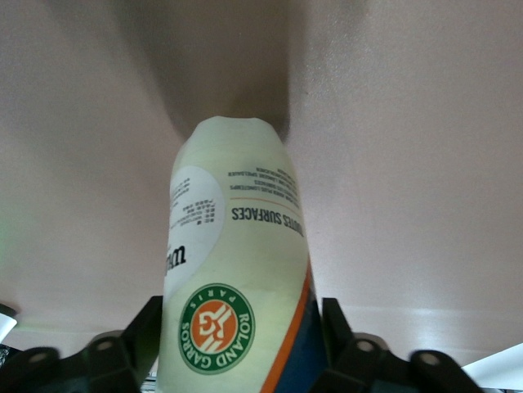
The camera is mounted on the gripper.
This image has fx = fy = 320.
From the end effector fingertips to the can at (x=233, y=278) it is 0.061 meters.
